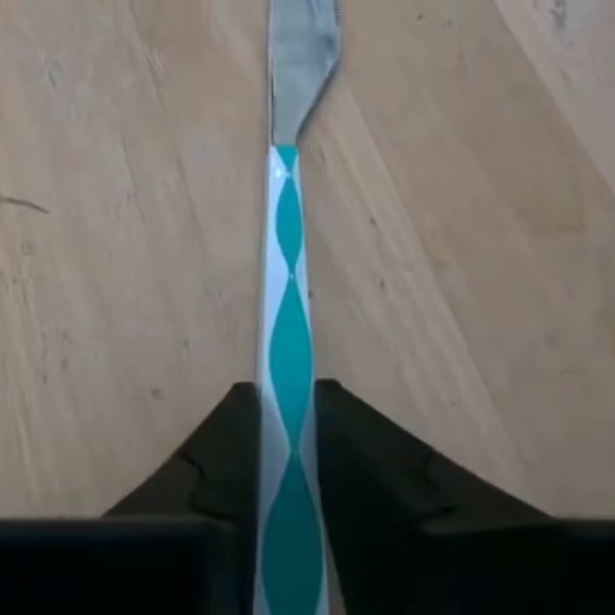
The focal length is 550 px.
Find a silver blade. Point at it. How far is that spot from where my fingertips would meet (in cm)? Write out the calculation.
Where the fingertips would meet: pixel (281, 403), depth ≈ 10.9 cm
Silver blade: pixel (303, 41), depth ≈ 10.5 cm
Forward = object depth − fingertip depth = 10.5 − 10.9 = -0.4 cm
Right of the fingertips ≈ 0.4 cm
Down from the fingertips ≈ -7.0 cm
Straight-line distance = √(forward² + right² + down²) = √((-0.4)² + 0.4² + (-7.0)²) = 7.0 cm
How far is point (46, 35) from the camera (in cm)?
10.6
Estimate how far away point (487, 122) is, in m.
0.10
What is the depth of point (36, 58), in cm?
10.4
